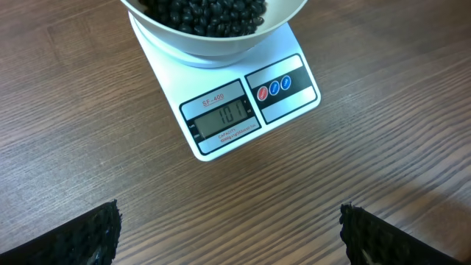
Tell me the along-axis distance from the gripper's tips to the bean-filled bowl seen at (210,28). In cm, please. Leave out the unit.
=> 15.5
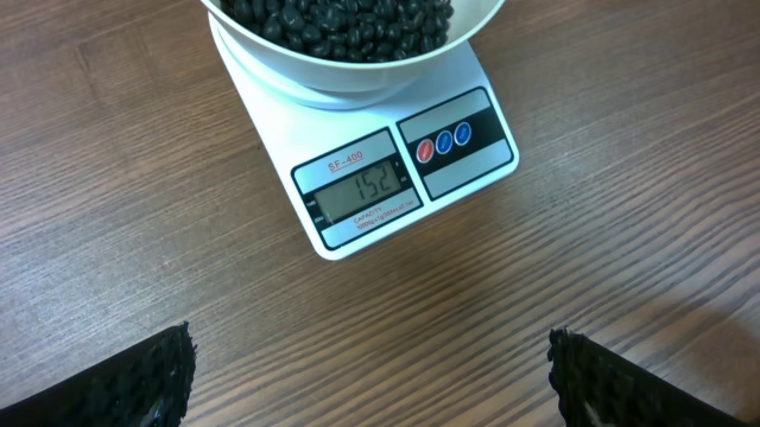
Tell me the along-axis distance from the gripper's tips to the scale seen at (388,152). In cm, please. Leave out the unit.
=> 16.6
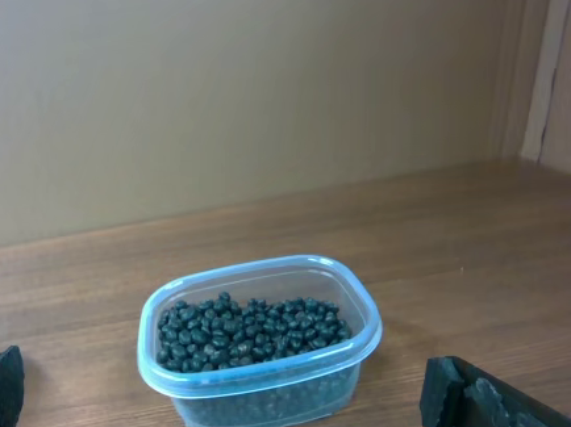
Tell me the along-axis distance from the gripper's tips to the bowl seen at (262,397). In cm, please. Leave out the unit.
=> 12.0
